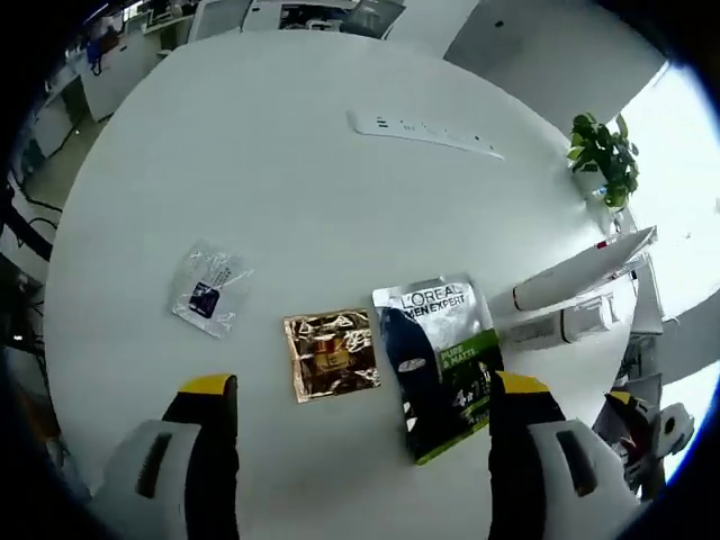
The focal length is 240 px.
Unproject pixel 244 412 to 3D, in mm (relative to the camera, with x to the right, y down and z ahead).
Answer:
(-86, 102, 132)

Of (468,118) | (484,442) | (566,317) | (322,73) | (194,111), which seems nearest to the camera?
(566,317)

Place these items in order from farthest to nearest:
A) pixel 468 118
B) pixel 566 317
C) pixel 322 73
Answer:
1. pixel 468 118
2. pixel 322 73
3. pixel 566 317

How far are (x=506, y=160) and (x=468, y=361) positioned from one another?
387mm

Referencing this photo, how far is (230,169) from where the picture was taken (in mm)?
196

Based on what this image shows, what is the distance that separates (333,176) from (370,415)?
0.218 meters

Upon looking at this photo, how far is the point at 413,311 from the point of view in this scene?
0.196 meters

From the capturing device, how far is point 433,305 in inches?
8.03

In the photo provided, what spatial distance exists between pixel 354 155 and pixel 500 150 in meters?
0.325

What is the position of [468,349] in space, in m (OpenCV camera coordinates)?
(0.095, 0.073, 0.194)

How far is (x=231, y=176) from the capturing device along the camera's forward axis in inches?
7.61

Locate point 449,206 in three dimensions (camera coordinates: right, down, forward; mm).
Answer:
(98, -73, 256)

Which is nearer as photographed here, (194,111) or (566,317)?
(566,317)

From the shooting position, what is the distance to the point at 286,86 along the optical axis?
0.270 meters

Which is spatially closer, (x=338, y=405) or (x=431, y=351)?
(x=338, y=405)

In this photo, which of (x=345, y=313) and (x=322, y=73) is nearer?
(x=345, y=313)

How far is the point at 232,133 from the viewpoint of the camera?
0.697ft

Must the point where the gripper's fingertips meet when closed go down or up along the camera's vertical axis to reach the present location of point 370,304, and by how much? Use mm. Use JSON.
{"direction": "up", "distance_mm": 23}

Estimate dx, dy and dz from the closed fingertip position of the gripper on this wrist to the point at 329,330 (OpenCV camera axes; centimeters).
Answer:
(-2.4, -0.5, 4.7)

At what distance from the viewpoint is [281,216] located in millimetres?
194

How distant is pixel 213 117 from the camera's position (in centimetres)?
21.4

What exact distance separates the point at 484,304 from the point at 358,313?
0.133 meters

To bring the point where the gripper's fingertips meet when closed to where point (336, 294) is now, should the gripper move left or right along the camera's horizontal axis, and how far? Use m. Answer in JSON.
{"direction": "left", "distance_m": 0.019}

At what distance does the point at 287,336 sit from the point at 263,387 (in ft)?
0.139

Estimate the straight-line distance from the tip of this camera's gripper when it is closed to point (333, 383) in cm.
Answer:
5.1

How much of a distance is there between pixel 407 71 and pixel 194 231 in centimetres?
55.8

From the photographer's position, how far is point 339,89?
295 millimetres
